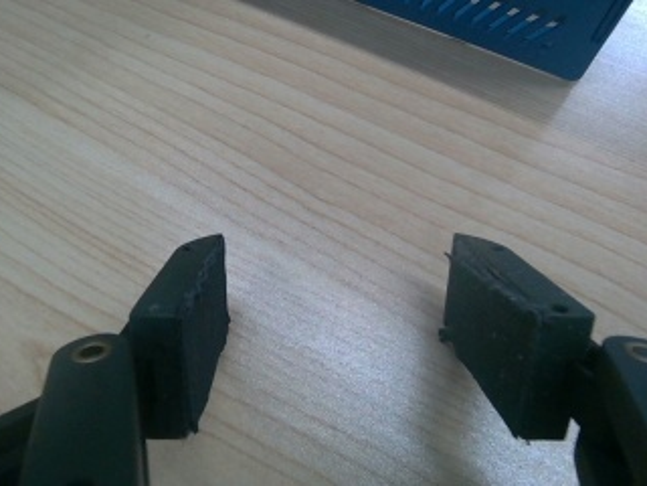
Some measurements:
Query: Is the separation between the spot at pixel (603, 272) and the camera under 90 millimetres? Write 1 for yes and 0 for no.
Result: 0
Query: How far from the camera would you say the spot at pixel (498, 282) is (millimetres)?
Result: The spot at pixel (498, 282) sits about 77 millimetres away.
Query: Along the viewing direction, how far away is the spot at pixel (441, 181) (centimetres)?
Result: Depth: 13.4 centimetres.
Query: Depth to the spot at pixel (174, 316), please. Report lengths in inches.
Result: 2.5 inches.
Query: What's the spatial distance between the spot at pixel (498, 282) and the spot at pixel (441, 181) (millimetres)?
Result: They're about 63 millimetres apart.
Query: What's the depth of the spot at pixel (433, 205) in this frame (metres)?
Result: Maybe 0.129 metres.
